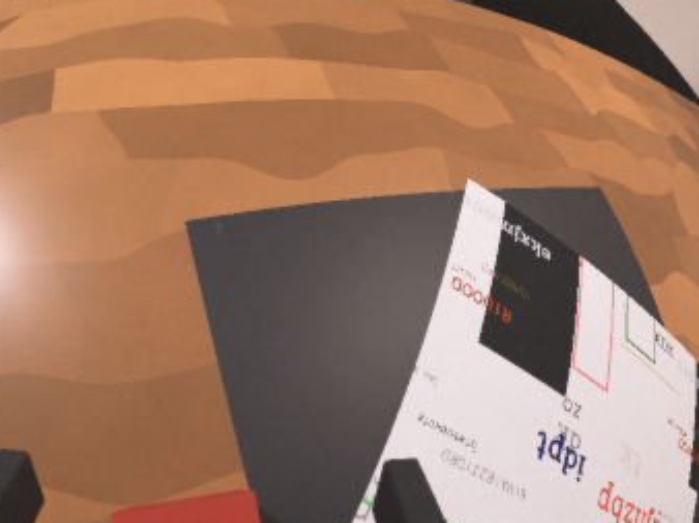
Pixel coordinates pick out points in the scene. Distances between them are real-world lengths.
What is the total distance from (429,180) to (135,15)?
0.185 metres

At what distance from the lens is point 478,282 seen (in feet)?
0.606

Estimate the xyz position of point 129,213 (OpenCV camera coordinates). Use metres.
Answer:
(-0.079, -0.019, 0.148)

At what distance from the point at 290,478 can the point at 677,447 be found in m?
0.221

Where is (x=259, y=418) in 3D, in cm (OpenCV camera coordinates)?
(-2.7, 4.9, 12.9)

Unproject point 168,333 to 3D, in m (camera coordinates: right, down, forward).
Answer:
(-0.058, 0.023, 0.133)

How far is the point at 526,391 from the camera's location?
0.168 metres

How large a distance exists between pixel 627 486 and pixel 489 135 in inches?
7.57

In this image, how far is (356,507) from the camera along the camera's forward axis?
0.126 m

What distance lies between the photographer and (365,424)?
140mm

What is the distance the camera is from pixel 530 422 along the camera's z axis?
163 millimetres

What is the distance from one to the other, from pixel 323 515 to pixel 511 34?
379mm

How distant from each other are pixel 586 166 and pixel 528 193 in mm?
81

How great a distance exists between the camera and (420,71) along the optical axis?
252mm

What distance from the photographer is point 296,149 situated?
188 millimetres

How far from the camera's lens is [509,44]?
1.059 feet

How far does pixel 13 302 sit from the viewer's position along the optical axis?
0.389ft

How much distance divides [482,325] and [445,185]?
6.9 centimetres
